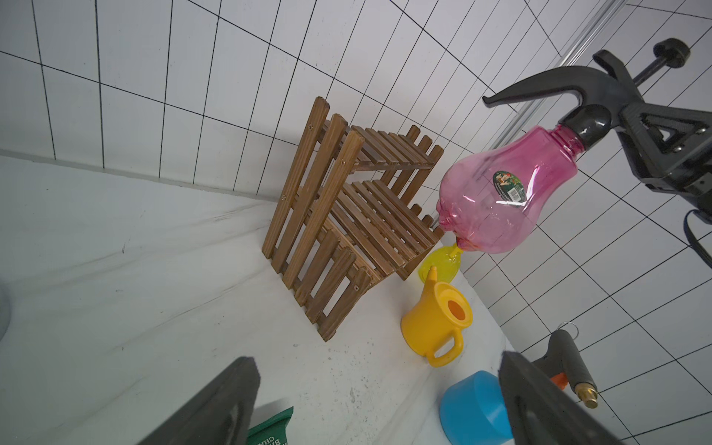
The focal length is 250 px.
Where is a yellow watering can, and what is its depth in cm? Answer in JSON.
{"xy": [438, 319], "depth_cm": 44.7}
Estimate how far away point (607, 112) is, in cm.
27.1
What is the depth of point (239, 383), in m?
0.082
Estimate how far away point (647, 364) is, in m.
0.539
